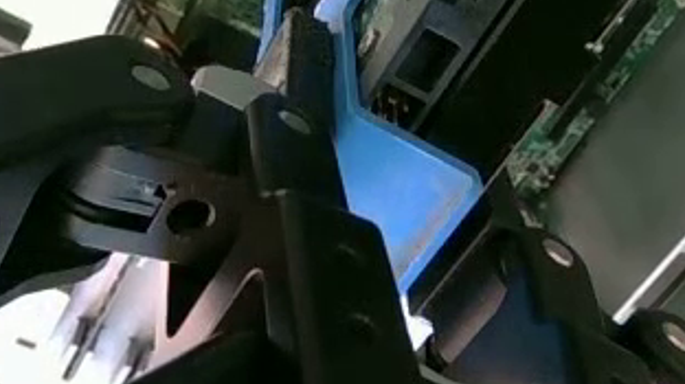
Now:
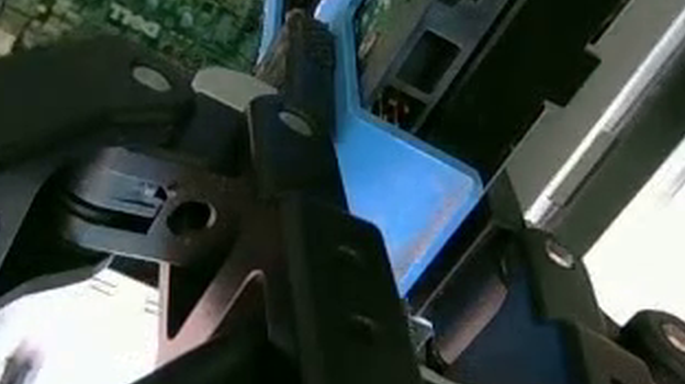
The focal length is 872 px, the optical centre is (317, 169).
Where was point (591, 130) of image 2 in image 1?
out of view
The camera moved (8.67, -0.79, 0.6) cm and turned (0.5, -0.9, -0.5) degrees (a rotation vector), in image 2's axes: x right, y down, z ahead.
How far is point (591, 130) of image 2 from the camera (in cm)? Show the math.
Match in image 1: out of view, so can't triangulate
Depth by eye ≈ 30.1 cm
